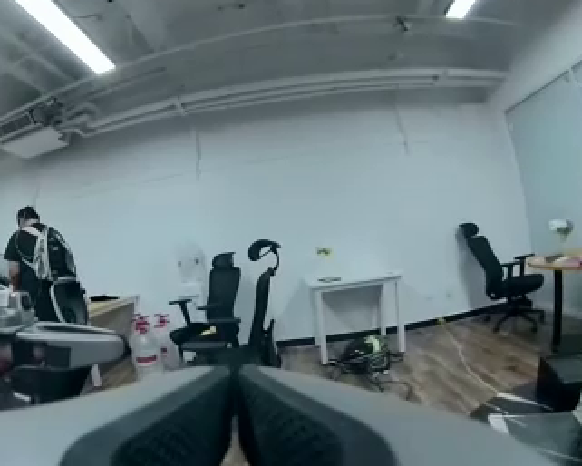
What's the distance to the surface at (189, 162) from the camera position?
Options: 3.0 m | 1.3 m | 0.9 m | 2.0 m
3.0 m
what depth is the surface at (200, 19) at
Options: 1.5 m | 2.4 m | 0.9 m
2.4 m
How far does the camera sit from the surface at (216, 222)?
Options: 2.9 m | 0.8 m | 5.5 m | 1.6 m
2.9 m
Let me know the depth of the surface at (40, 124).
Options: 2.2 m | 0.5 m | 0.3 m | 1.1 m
2.2 m
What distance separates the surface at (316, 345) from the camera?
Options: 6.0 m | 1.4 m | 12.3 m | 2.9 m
2.9 m
